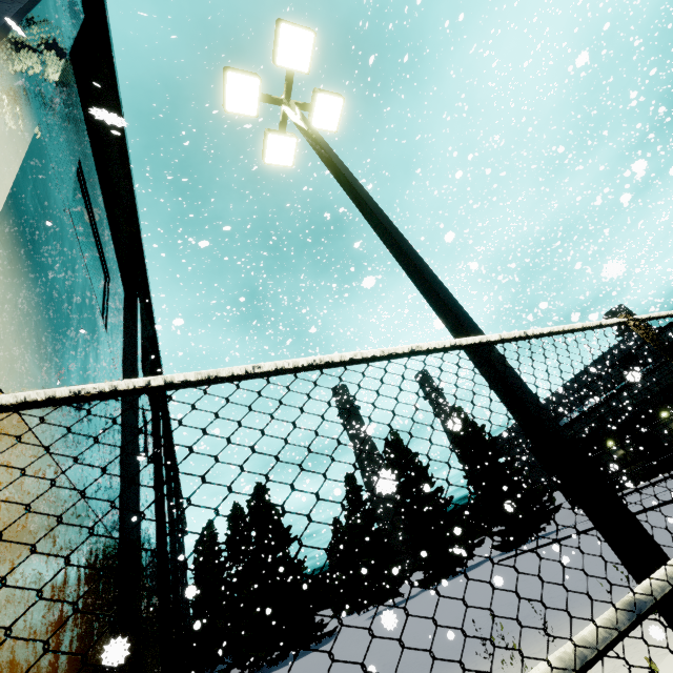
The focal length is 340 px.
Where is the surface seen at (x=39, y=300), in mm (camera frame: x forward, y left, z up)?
(5184, 4576, 559)

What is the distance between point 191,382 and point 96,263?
11040 mm

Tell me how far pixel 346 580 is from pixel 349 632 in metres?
13.0

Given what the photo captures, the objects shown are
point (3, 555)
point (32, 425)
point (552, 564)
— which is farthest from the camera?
point (552, 564)

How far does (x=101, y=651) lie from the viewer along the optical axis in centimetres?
648

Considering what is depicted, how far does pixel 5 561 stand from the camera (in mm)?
3564

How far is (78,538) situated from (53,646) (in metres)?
1.66

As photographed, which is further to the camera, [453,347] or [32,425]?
[32,425]

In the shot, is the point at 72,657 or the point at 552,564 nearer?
the point at 72,657

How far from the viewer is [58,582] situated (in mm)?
4832

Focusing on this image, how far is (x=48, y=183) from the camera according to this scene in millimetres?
6176

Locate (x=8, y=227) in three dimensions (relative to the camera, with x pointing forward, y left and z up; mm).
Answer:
(4410, 4293, 1426)

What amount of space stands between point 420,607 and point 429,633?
32.4 feet

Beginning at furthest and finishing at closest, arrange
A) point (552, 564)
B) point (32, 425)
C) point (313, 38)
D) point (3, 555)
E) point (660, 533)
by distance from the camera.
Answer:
point (552, 564) → point (660, 533) → point (313, 38) → point (32, 425) → point (3, 555)

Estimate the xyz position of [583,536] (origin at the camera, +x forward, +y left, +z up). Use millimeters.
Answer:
(17422, -12767, -10371)

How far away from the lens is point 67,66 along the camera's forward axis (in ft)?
28.0

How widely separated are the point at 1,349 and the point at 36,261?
200 cm

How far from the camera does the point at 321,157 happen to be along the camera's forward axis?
214 inches

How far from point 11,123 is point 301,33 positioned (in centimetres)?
499

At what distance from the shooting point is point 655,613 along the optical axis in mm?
5621

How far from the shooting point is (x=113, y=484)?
8867mm

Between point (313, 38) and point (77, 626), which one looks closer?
point (77, 626)

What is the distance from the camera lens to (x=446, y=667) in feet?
25.6
